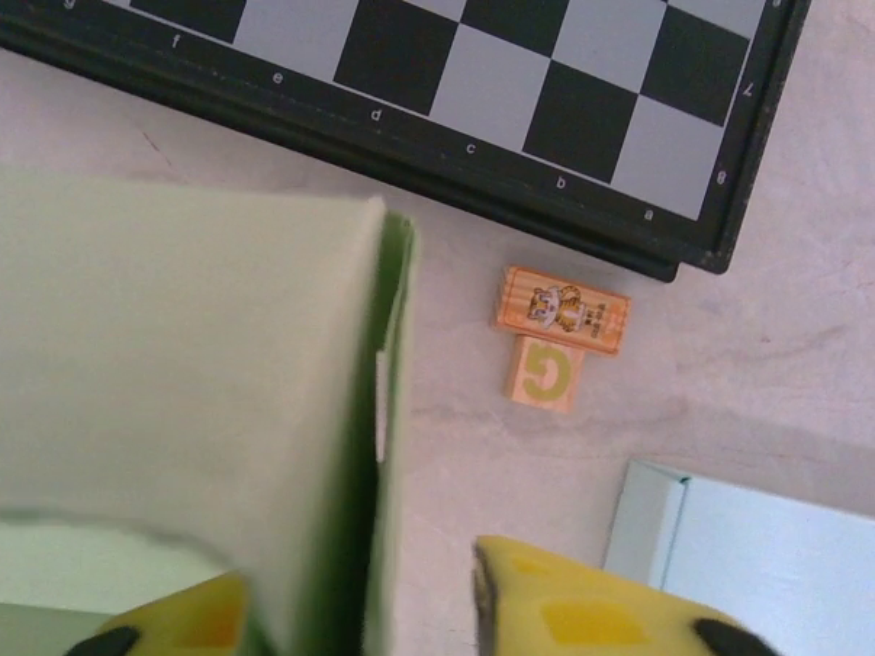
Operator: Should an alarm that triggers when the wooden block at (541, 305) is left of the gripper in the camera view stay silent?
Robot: yes
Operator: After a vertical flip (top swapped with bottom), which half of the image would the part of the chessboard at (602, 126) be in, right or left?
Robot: right
